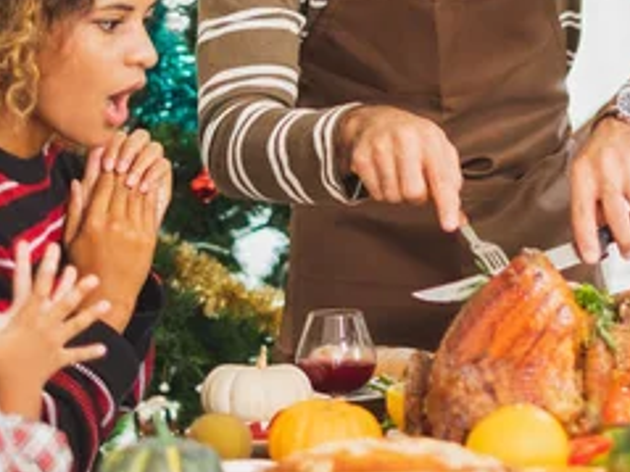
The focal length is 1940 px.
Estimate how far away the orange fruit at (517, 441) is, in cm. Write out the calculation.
Opposite edges: (464, 443), (567, 434)
Actual size ≈ 8.1 cm
Size in the image = √((567 − 464)² + (443 − 434)²) = 103 px
Distance = focal length × actual size ÷ size in the image = 1940 × 8.1 ÷ 103 = 152.6 cm
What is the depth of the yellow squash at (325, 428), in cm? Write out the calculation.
Opposite edges: (266, 446), (377, 419)
Actual size ≈ 9.7 cm
Size in the image = √((377 − 266)² + (446 − 419)²) = 114 px
Distance = focal length × actual size ÷ size in the image = 1940 × 9.7 ÷ 114 = 165.1 cm
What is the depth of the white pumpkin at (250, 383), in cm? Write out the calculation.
Opposite edges: (201, 407), (306, 375)
Actual size ≈ 11.6 cm
Size in the image = √((306 − 201)² + (407 − 375)²) = 110 px
Distance = focal length × actual size ÷ size in the image = 1940 × 11.6 ÷ 110 = 204.6 cm
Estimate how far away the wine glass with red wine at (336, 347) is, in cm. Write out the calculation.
Opposite edges: (335, 309), (335, 396)
Actual size ≈ 9.6 cm
Size in the image = 396 − 309 = 87 px
Distance = focal length × actual size ÷ size in the image = 1940 × 9.6 ÷ 87 = 214.1 cm
